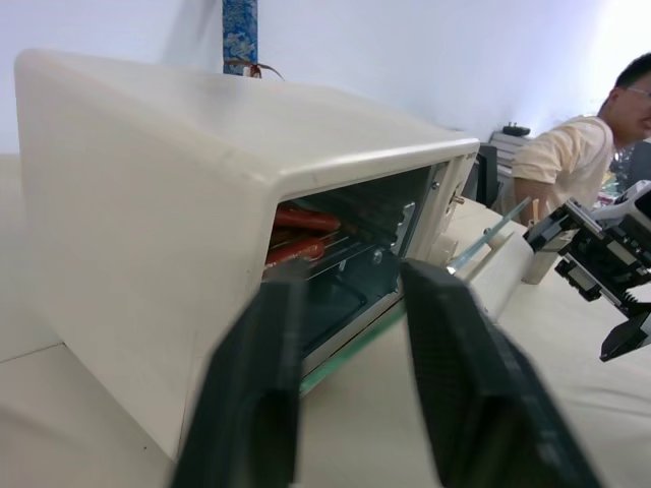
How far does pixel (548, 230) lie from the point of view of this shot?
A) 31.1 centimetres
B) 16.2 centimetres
A
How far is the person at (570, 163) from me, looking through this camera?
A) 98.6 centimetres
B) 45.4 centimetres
A
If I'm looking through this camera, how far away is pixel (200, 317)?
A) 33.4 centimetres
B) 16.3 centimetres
B
